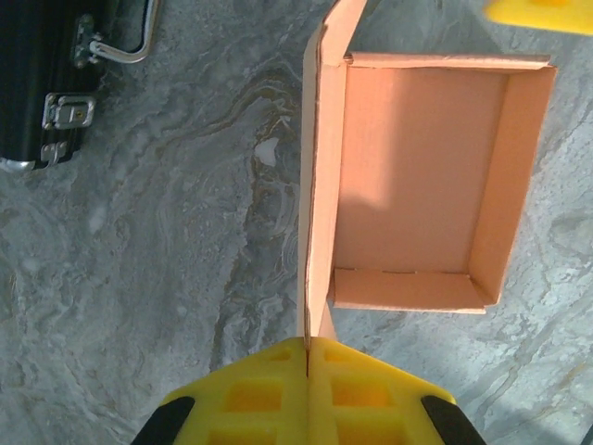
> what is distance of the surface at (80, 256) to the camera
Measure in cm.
Depth: 35.2 centimeters.
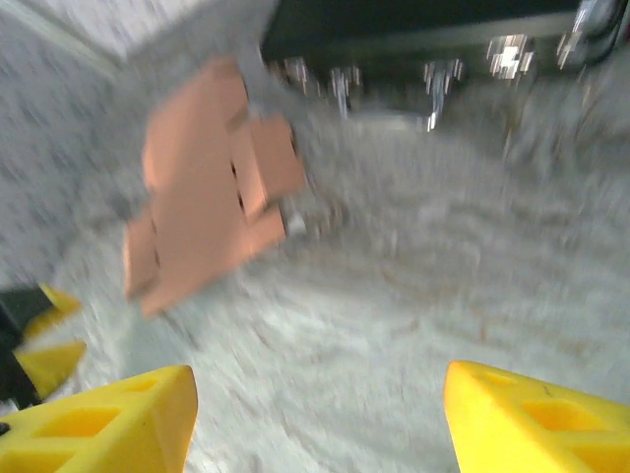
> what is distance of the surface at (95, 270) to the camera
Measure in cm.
Depth: 57.9 centimeters.
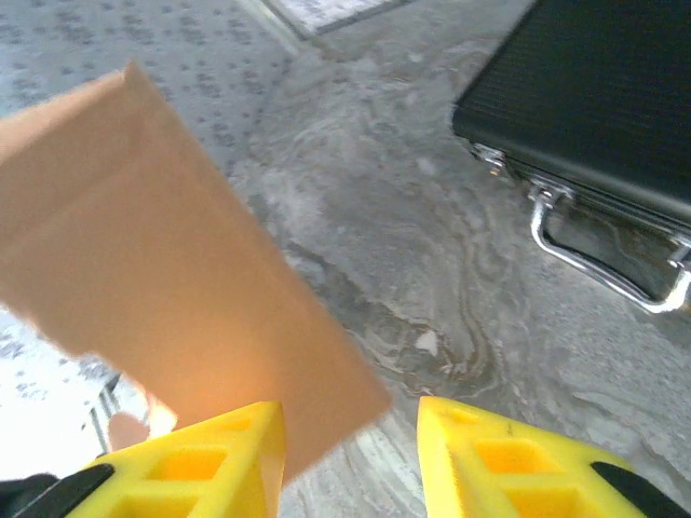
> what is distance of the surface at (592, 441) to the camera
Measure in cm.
Depth: 23.2 centimeters.
